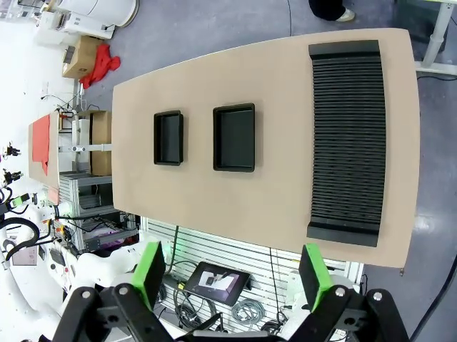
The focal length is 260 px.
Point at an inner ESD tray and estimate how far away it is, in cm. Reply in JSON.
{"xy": [233, 121], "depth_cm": 74.5}
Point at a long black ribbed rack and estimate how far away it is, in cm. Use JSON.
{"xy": [350, 107], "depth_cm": 54.0}
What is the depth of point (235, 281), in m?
0.909
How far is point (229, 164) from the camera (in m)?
0.766
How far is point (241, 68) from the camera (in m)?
0.716
